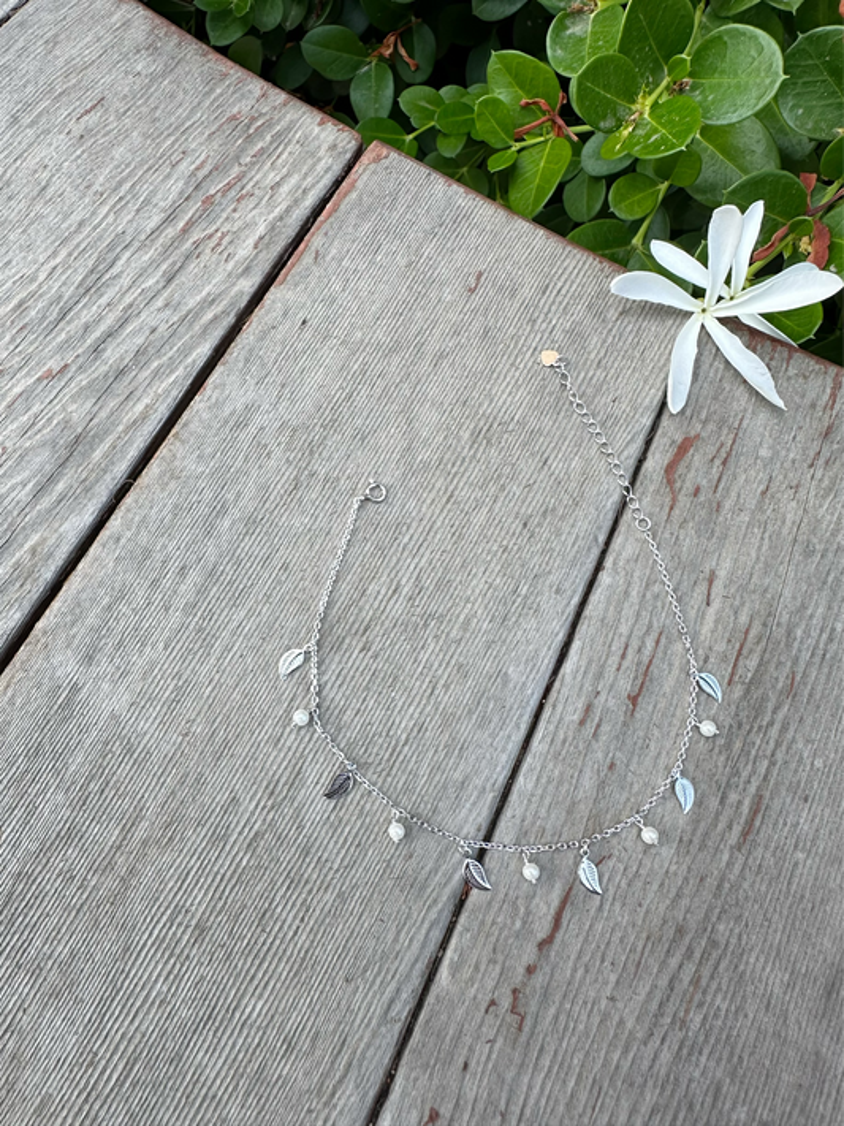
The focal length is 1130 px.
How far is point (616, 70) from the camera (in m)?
0.350
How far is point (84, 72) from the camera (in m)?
0.397
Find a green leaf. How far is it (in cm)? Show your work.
Position in the image: (733, 73)
Edge pixels: (703, 119), (762, 32)
Apparent span = sqrt((762 - 703)^2 + (119 - 32)^2) = 105 px
True span ≈ 3.2 cm
Depth = focal length * true span / apparent span = 1130 * 3.2 / 105 = 34.4 cm
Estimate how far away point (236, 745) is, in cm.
33.6
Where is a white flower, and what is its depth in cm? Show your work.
Position in the image: (726, 296)
Edge pixels: (675, 341), (806, 262)
Apparent span = sqrt((806 - 675)^2 + (341 - 262)^2) = 153 px
True span ≈ 4.8 cm
Depth = focal length * true span / apparent span = 1130 * 4.8 / 153 = 35.5 cm
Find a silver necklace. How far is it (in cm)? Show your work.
Position in the image: (498, 846)
Edge pixels: (464, 874), (612, 452)
Apparent span = sqrt((612 - 464)^2 + (874 - 452)^2) = 447 px
True span ≈ 13.2 cm
Depth = focal length * true span / apparent span = 1130 * 13.2 / 447 = 33.4 cm
